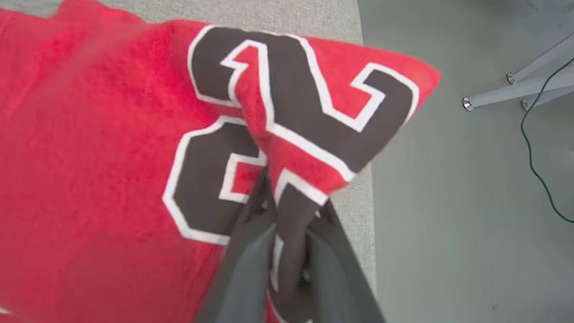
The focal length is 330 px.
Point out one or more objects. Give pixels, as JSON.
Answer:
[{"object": "garment", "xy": [73, 172]}, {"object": "black cable", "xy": [540, 179]}]

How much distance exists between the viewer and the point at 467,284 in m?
0.776

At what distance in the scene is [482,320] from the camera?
2.533 feet

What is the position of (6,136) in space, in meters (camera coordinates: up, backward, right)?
(0.011, -0.136, -0.125)

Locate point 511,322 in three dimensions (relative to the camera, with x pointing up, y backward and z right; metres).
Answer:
(-0.388, -0.800, 0.541)

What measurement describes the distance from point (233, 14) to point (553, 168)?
111.3 cm

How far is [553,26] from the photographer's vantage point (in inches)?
44.47

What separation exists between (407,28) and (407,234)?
1.815 ft

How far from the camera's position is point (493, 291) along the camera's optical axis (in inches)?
31.44

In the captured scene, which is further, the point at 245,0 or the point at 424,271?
the point at 424,271

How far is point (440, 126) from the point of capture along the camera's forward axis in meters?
0.846

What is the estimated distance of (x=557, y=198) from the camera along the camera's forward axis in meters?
0.944

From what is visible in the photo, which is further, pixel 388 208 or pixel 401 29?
pixel 401 29

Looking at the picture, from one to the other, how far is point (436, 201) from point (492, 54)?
53.5cm

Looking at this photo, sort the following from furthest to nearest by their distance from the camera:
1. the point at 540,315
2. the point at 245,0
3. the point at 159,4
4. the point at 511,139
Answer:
the point at 511,139 → the point at 540,315 → the point at 245,0 → the point at 159,4

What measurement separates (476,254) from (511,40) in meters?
0.708

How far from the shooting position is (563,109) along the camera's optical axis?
1.046 m

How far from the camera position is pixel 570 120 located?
1.045 meters
